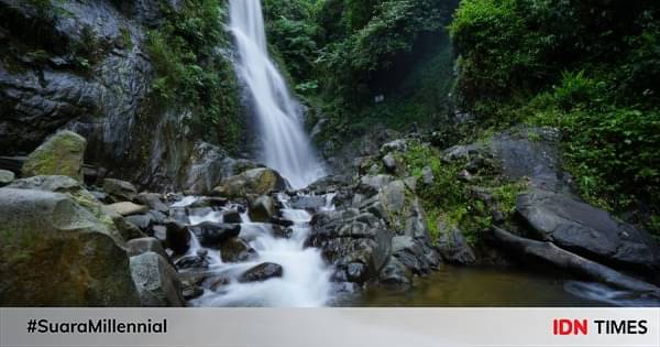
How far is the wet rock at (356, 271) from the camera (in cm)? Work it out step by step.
Endpoints: (345, 270), (367, 270)
True size ≈ 17.1 cm
Size in the image = 367 − 345 = 22 px
Focal length ≈ 330 px
Distance = focal length × true size ÷ size in the image = 330 × 17.1 ÷ 22 = 256.5 cm
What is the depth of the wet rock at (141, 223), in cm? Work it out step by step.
Endpoints: (128, 215), (149, 229)
True size ≈ 23.3 cm
Size in the image = √((149 − 128)² + (229 − 215)²) = 25 px
Distance = focal length × true size ÷ size in the image = 330 × 23.3 ÷ 25 = 307.6 cm
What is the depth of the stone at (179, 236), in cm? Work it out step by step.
Endpoints: (178, 222), (178, 255)
True size ≈ 30.5 cm
Size in the image = 255 − 222 = 33 px
Distance = focal length × true size ÷ size in the image = 330 × 30.5 ÷ 33 = 305.0 cm
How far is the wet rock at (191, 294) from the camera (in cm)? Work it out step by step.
Endpoints: (182, 295), (202, 288)
True size ≈ 14.7 cm
Size in the image = √((202 − 182)² + (295 − 288)²) = 21 px
Distance = focal length × true size ÷ size in the image = 330 × 14.7 ÷ 21 = 231.0 cm
